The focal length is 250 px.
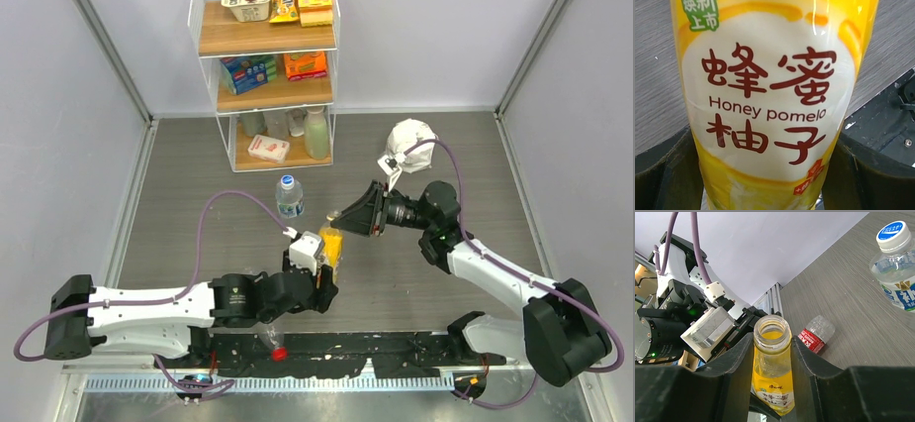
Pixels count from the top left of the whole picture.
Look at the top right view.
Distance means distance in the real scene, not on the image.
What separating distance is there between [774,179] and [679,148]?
0.129 ft

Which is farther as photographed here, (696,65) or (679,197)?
(679,197)

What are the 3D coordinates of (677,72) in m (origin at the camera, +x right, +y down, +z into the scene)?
(-0.102, -0.034, 0.256)

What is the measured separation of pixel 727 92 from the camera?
0.07 metres

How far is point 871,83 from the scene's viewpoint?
0.33m

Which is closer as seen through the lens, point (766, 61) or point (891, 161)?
point (766, 61)

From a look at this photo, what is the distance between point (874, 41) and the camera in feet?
1.10

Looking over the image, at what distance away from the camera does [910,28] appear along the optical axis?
1.176 feet

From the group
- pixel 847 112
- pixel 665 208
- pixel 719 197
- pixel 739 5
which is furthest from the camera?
pixel 847 112

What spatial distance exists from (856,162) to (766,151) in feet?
0.10

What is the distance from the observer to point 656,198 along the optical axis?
0.08m

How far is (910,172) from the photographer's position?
0.07 m

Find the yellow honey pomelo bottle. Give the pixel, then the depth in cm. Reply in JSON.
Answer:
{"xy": [768, 68], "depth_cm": 6.5}

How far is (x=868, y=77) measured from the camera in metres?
0.33

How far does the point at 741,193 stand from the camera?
9.8 cm

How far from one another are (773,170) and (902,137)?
0.31m

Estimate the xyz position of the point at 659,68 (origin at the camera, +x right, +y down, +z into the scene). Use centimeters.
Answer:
(-11.9, -3.7, 25.0)

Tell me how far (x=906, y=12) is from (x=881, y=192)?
36.9 cm
